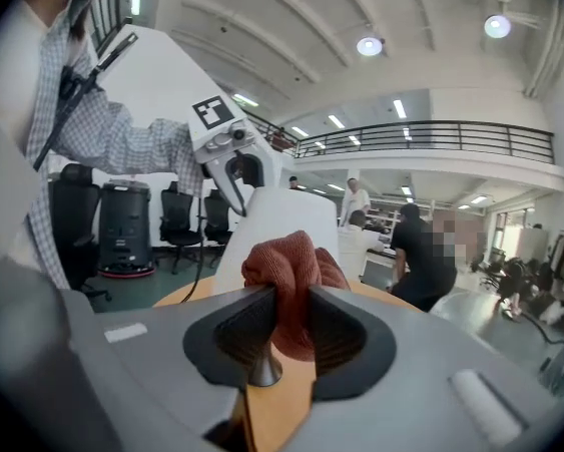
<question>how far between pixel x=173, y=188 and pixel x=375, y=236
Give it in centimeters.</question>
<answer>265.0 cm</answer>
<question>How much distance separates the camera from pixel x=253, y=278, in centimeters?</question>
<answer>12.1 cm</answer>
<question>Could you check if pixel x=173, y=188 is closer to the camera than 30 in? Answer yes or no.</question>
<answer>no</answer>
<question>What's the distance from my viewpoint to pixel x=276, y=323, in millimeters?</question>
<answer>111 mm</answer>
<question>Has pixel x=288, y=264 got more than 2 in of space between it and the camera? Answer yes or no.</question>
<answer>yes</answer>
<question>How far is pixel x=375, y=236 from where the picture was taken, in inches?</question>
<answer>56.5 in</answer>
